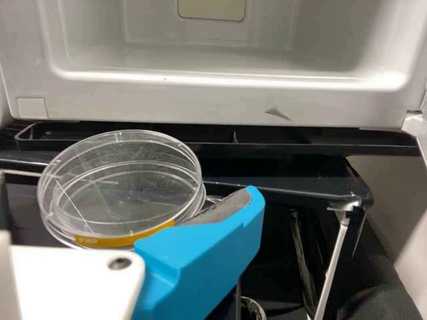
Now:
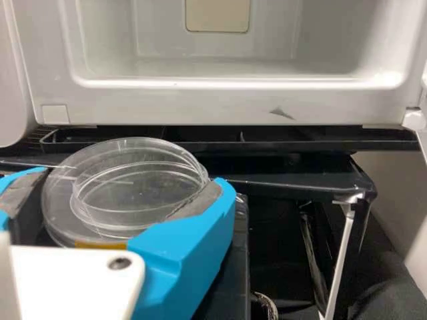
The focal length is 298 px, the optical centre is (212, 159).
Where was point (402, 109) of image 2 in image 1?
[402, 112]
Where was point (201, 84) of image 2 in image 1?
[193, 80]
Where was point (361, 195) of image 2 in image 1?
[358, 202]
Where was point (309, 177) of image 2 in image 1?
[304, 181]
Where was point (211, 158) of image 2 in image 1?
[202, 158]
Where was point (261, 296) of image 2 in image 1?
[249, 301]
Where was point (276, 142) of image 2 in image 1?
[271, 144]
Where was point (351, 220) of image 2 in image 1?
[345, 227]
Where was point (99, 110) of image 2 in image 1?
[80, 104]
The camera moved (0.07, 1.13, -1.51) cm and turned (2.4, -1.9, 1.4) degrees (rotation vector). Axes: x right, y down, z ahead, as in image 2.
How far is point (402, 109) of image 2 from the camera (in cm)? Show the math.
In image 1: (402, 112)
Lens distortion: small
Without the rotation = (402, 112) rotated by (-2.4, 1.9, -1.4) degrees = (414, 119)
Shift in x = 414 - 402 = 12 px
Pixels from centre = 414 - 212 = 202 px
Depth = (focal length × move right - pixels from centre × move ahead) / shift = (298 × 0.07 - 202 × (-1.51)) / 12 = (20.86 - (-305.02)) / 12 = 325.88 / 12 = 27.2 cm
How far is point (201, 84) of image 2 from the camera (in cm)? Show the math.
In image 1: (193, 80)
Lens distortion: small
Without the rotation = (193, 80) rotated by (-2.4, 1.9, -1.4) degrees = (201, 94)
Shift in y = 94 - 84 = 10 px
Pixels from centre = 94 - 159 = -65 px
Depth = (focal length × move down - pixels from centre × move ahead) / shift = (298 × 1.13 - (-65) × (-1.51)) / 10 = (336.74 - 98.15) / 10 = 238.59 / 10 = 23.9 cm
